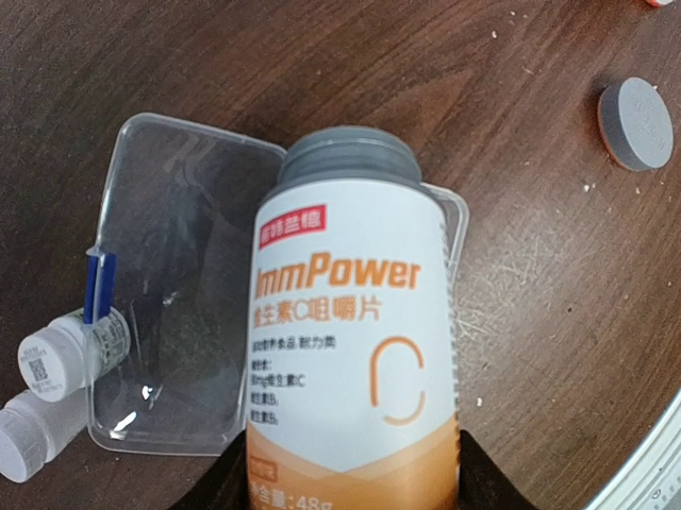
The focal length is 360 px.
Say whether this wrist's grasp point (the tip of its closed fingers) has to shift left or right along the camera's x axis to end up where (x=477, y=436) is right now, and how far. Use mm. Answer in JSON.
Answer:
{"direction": "right", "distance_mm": 64}

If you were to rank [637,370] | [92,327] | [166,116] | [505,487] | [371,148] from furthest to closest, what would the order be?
[637,370], [166,116], [92,327], [371,148], [505,487]

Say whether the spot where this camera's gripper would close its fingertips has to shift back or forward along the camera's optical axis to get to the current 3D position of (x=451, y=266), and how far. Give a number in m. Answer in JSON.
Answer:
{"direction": "forward", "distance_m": 0.058}

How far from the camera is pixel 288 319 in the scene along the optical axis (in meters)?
0.068

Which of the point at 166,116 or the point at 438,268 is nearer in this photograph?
the point at 438,268

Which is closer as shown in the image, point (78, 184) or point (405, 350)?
point (405, 350)

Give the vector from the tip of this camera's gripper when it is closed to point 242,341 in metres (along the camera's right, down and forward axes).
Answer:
(-0.047, -0.020, 0.053)

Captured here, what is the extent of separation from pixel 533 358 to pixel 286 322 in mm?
144

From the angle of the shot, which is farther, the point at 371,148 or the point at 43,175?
the point at 43,175

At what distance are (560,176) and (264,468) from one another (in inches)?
6.78

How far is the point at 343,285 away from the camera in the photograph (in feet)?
0.222

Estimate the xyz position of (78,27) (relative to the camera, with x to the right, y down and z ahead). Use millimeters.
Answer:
(-142, -125, 121)

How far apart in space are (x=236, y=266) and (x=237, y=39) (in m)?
0.101

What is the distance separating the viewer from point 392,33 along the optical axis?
0.138 m

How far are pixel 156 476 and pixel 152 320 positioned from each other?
8.9cm

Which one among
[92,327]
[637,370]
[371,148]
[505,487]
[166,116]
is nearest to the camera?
[505,487]

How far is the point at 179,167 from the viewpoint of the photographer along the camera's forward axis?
0.448 feet

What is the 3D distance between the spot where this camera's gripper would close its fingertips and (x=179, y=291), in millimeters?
98

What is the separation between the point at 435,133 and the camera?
14.5 centimetres

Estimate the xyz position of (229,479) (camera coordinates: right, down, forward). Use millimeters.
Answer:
(-27, 49, 69)

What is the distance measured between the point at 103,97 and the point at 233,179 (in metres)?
0.081

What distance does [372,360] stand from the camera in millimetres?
63

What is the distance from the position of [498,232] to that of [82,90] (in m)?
0.210

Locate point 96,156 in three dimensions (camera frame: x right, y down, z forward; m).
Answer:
(-0.116, -0.050, 0.132)

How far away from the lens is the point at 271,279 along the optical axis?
7.4cm

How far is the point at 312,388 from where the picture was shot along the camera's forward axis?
6.2cm

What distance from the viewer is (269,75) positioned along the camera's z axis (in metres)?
0.136
